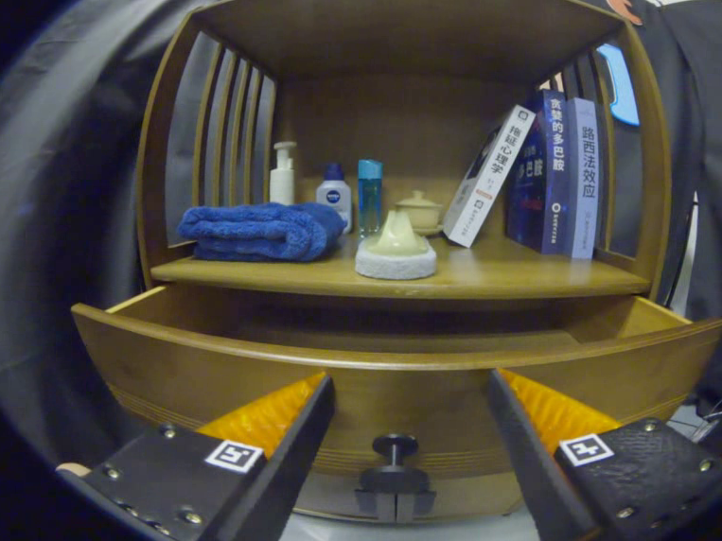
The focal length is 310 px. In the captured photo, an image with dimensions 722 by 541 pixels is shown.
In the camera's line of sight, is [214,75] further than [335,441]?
Yes

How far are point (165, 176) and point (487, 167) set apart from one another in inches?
16.17

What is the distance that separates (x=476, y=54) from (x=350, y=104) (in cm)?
26.7

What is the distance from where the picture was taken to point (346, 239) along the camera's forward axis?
477 millimetres

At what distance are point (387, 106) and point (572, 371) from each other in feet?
1.922

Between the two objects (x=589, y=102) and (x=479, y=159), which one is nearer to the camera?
(x=589, y=102)

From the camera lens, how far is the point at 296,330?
1.351ft

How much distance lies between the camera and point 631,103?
430 millimetres

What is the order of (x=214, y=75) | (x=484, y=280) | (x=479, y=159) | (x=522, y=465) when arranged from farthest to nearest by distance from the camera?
1. (x=479, y=159)
2. (x=214, y=75)
3. (x=484, y=280)
4. (x=522, y=465)

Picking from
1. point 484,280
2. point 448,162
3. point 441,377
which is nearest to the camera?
point 441,377

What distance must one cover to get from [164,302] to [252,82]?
17.83 inches

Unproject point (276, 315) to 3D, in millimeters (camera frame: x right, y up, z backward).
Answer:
(-132, -79, -466)

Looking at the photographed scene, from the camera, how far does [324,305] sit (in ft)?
1.592

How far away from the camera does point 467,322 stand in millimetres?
418

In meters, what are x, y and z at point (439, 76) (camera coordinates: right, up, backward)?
(0.137, 0.442, -0.483)

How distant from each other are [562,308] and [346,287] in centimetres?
32.6

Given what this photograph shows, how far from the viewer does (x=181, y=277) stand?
28.8 cm

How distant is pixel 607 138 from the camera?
0.260 metres

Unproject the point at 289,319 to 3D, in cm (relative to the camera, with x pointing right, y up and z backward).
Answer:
(-10.9, -8.3, -45.1)

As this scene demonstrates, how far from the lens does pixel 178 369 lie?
162 millimetres

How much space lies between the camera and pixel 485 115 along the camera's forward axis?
496mm

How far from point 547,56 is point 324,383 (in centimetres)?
57.6

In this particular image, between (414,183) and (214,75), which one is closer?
(214,75)
